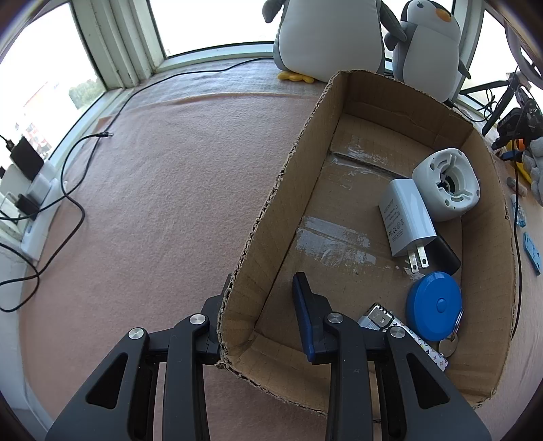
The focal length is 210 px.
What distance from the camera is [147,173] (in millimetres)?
191

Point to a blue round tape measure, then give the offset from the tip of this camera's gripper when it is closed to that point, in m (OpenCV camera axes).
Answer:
[434,307], offset (0.112, 0.020, -0.032)

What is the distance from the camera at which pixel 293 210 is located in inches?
4.90

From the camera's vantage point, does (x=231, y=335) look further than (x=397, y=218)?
No

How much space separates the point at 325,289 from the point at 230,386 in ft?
0.30

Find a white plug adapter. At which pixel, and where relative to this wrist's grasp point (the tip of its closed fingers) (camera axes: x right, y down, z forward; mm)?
(406,217), offset (89, -40, -17)

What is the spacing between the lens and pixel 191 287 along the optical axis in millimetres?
138

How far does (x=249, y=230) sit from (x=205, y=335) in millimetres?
93

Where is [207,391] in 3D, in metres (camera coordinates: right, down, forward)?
(-0.042, 0.113, 0.105)

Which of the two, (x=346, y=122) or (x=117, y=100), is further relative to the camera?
(x=117, y=100)

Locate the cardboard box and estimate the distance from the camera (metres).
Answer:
(299, 163), 0.112 metres

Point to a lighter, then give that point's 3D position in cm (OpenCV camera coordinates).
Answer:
(377, 317), at (6.6, 5.6, 10.6)

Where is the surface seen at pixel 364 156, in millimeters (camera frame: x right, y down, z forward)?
(91, -65, 175)

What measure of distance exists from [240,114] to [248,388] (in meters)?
0.27

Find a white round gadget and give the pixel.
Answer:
[446, 185]

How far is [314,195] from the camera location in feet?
0.53

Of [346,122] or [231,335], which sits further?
[346,122]

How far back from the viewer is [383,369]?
5.8 cm

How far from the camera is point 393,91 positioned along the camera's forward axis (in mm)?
160

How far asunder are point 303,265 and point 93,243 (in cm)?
20.4

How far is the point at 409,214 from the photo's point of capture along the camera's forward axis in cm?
11.3

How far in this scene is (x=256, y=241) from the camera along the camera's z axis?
0.283 ft
